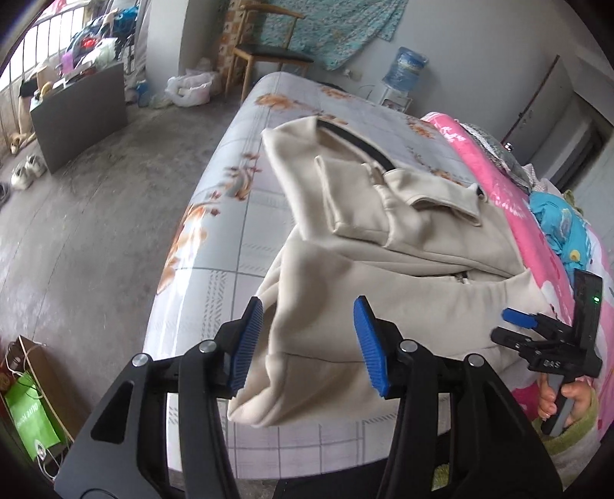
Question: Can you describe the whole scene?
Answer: Pale beige clothing is spread out on a light, tile-patterned surface with orange floral designs, with black and blue gripper fingers in front of it. Someone's hand holds another black device at the right, next to pink and blue fabric. Behind are a grey floor, a wooden chair or stool and a large blue water bottle.

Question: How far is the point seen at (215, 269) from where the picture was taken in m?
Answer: 0.177

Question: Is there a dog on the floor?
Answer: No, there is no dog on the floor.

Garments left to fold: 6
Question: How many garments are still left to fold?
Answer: There are 6 garments left to fold.

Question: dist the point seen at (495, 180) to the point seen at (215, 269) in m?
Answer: 0.746

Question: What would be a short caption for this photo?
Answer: Robot grippers near pale clothing

